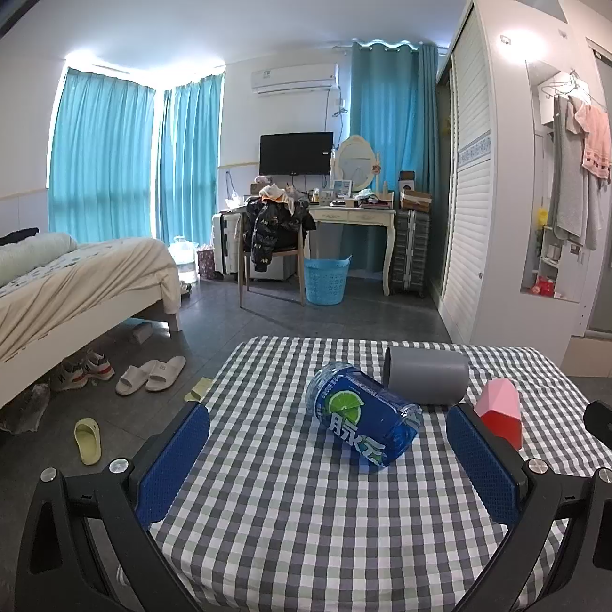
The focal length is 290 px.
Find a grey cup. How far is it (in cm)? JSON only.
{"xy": [427, 374], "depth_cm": 31.3}
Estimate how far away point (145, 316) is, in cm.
148.5
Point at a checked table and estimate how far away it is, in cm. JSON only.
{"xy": [319, 518], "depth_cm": 20.0}
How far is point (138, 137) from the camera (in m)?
2.297
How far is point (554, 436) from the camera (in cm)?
26.3
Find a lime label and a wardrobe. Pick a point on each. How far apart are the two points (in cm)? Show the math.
Lime label: pixel (364, 417), depth ~ 24.8 cm
Wardrobe: pixel (470, 212), depth ~ 136.6 cm
Difference across the image ~ 101.7 cm
Depth difference = 136.6 - 24.8 = 111.8 cm
Total distance = sqrt(difference across the image**2 + depth difference**2) = sqrt(101.7**2 + 111.8**2) = 151.1 cm
